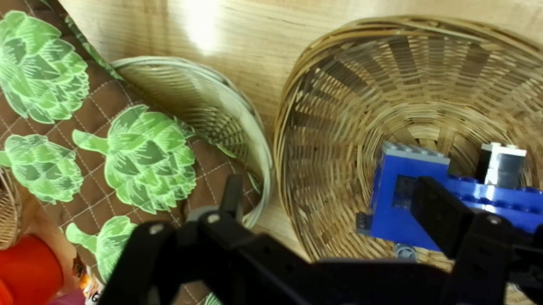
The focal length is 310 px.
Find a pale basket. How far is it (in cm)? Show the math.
Pixel: (203, 97)
Opposite edges: (158, 56), (271, 192)
Span in the image = √((271 - 158)² + (192 - 56)²) = 177 px
Real span ≈ 13.2 cm
Distance from the camera = focal length · real span / span in the image = 310 · 13.2 / 177 = 23.1 cm
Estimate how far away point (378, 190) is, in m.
0.183
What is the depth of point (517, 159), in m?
0.170
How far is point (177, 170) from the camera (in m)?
0.219
